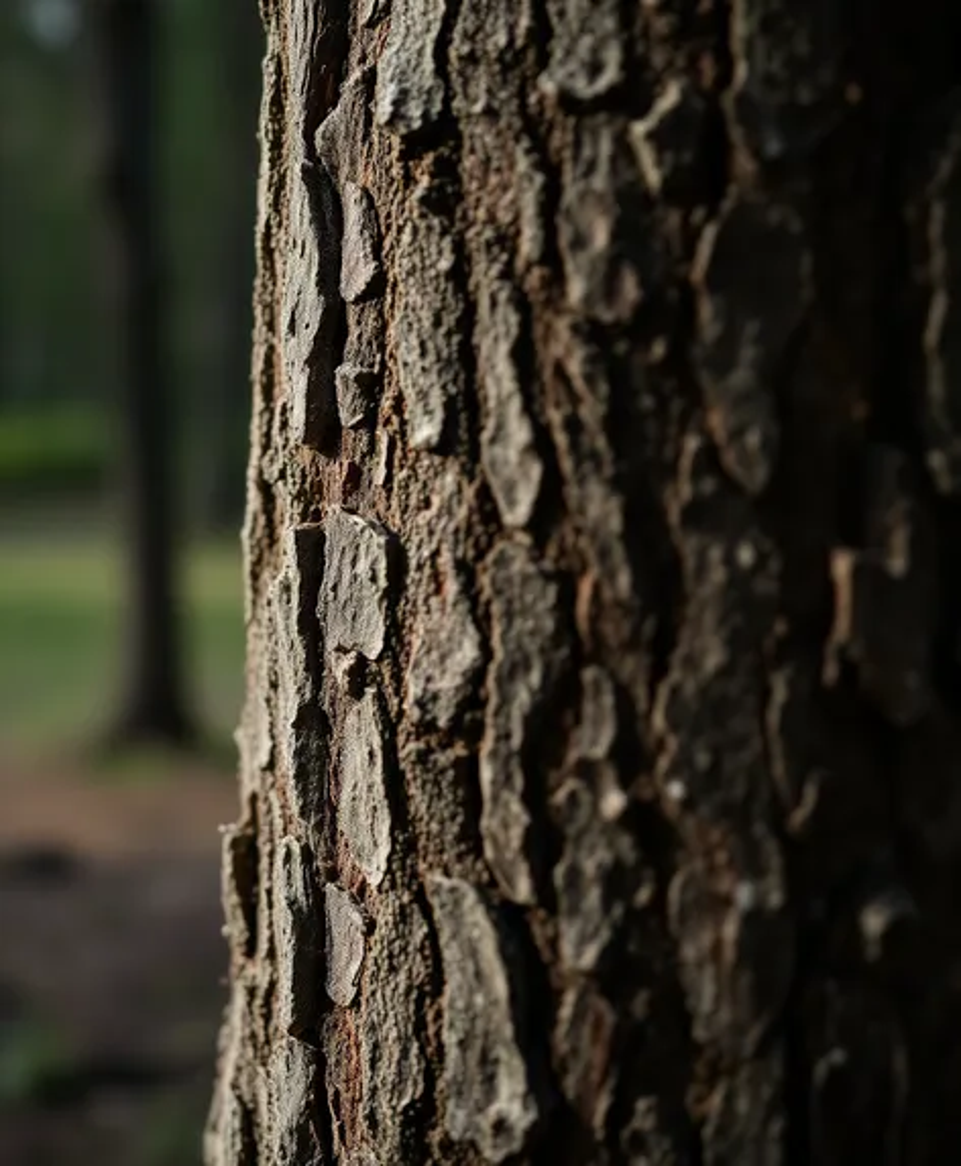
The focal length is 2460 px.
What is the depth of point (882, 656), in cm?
77.1
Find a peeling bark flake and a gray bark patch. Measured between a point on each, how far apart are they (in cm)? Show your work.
Peeling bark flake: pixel (748, 328), depth ≈ 77.0 cm
Gray bark patch: pixel (514, 709), depth ≈ 80.6 cm
Offset across the image ≈ 14.1 cm
Depth offset = 80.6 - 77.0 = 3.6 cm
Distance = √(offset across the image² + depth offset²) = √(14.1² + 3.6²) = 14.6 cm
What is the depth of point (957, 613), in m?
0.776
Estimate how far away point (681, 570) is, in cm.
78.0
